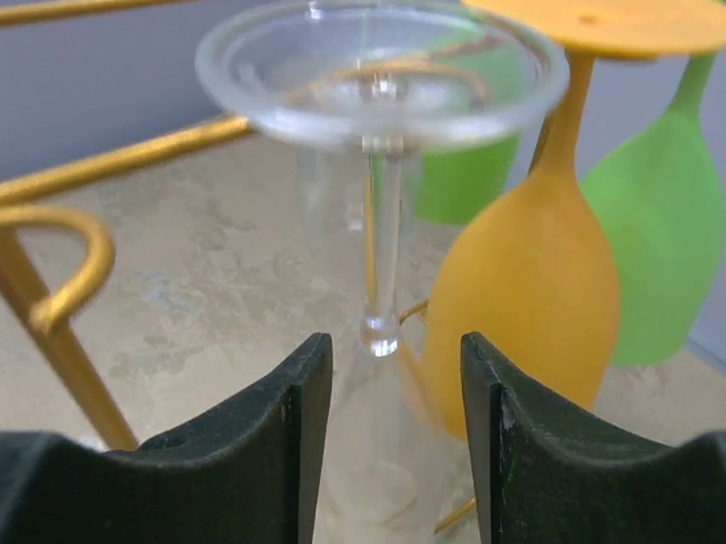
Operator: From the viewpoint of someone facing the lens, which side is the curled gold hook @ [56, 307] on when compared to the stem @ [693, 81], right or left?
Robot: right
Operator: A rangefinder aimed at the curled gold hook @ [56, 307] accidentally measured the stem @ [693, 81] instead. Is the resulting reading for the curled gold hook @ [56, 307] too high or too low?
Robot: too high
Operator: If the camera image is displayed rotated a half-turn, which side, right or left, would the curled gold hook @ [56, 307] be on relative to the stem @ [693, 81]?
Robot: right
Operator: If a horizontal line sweeps up the photo from its bottom edge, which would it touch first, the curled gold hook @ [56, 307] or the stem @ [693, 81]?
Robot: the curled gold hook
